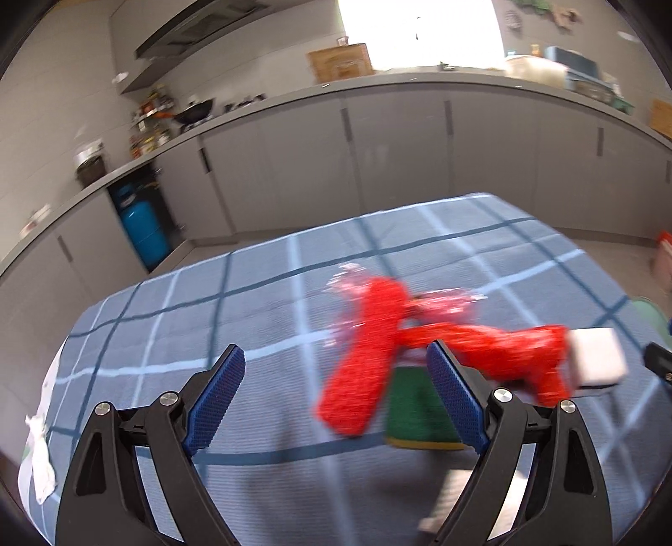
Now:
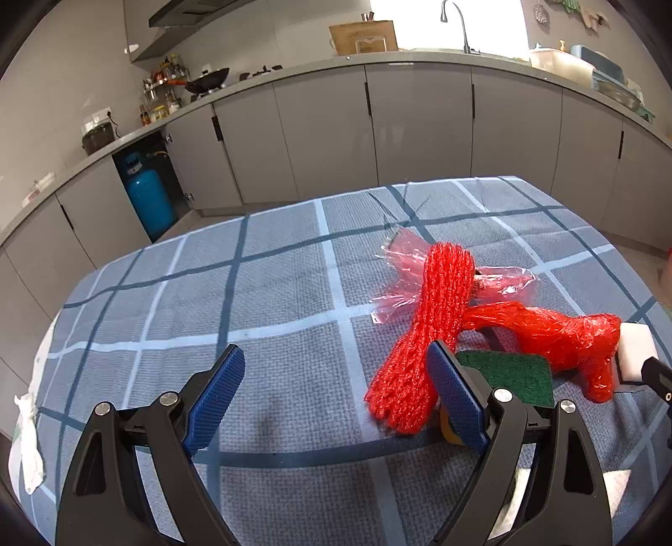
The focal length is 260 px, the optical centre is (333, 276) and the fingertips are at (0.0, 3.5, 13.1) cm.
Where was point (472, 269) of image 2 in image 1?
[405, 296]
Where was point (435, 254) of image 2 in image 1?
[368, 287]
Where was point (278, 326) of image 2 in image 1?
[254, 351]
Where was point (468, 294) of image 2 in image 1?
[403, 318]
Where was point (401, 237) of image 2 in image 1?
[348, 272]
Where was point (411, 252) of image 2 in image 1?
[357, 284]
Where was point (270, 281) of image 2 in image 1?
[249, 312]
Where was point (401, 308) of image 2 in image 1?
[352, 332]
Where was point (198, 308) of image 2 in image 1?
[189, 337]
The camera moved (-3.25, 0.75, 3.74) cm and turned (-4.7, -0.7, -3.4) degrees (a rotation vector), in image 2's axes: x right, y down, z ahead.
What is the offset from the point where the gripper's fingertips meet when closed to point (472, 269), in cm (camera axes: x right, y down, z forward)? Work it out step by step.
Match in image 1: (405, 296)
Lens distortion: too large to triangulate
Estimated depth ≈ 14.1 cm
Right of the camera ≈ 8.4 cm
Down from the camera ≈ -0.4 cm
From the fingertips = (right, down, depth) - fingertips = (8.4, -0.4, 14.1) - (0.0, 3.5, 13.1) = (8.4, -3.9, 1.0) cm
Is that point where the fingertips would close? no
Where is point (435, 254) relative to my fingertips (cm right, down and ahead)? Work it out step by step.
Match in image 1: (368, 287)
Lens distortion: small
With the camera's turn undone = (368, 287) rotated by (4.7, 0.7, 3.4) degrees = (371, 268)
Disparity in x = 371 - 435 = -64 px
Pixels from centre = 371 - 333 = 38 px
Depth = (focal length × move right - pixels from centre × move ahead) / disparity = (260 × (-3.25) - 38 × 3.74) / (-64) = (-845 - 142.12) / (-64) = -987.12 / (-64) = 15.4 cm
Right of the camera ≈ 6.4 cm
Down from the camera ≈ -1.3 cm
From the fingertips = (right, down, depth) - fingertips = (6.4, -1.3, 15.4) - (0.0, 3.5, 13.1) = (6.4, -4.8, 2.3) cm
Is that point where the fingertips would close? no
